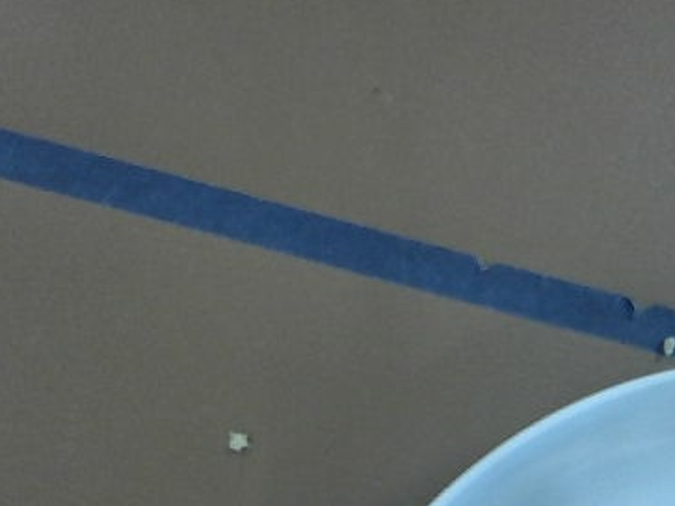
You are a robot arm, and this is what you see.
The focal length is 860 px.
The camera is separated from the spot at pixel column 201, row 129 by 7 inches.
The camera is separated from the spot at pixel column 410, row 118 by 7 inches.
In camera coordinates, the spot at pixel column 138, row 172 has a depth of 7 inches.
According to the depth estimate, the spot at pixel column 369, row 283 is 7 inches from the camera.
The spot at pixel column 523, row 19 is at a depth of 7 inches.
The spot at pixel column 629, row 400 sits 6 inches from the camera.
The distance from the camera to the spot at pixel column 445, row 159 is 7 inches.
